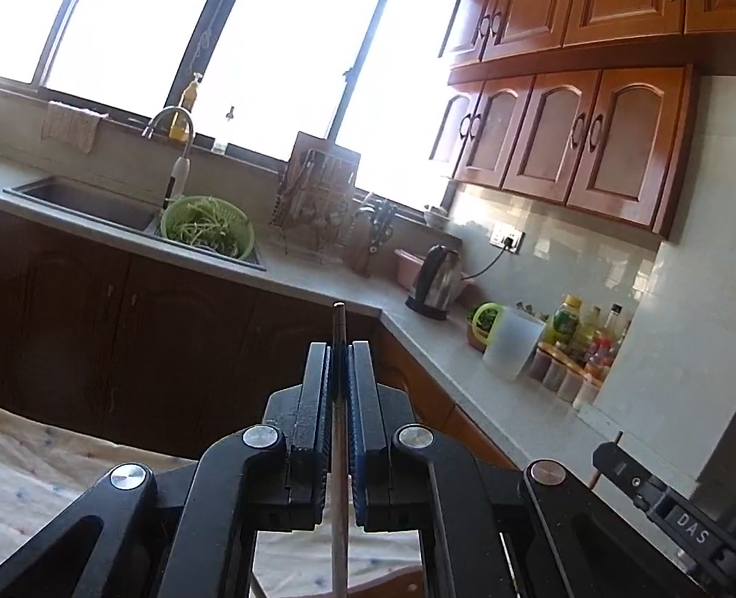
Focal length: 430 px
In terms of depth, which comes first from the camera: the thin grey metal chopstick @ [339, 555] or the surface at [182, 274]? The thin grey metal chopstick @ [339, 555] sits closer.
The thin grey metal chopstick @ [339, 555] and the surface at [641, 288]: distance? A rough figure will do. 1220 millimetres
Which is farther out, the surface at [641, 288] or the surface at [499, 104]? The surface at [499, 104] is the farther one.
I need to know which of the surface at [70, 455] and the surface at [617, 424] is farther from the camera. I think the surface at [617, 424].
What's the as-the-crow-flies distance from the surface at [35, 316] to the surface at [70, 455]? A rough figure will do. I get 828 millimetres.
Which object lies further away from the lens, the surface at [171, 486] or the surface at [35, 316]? It would be the surface at [35, 316].
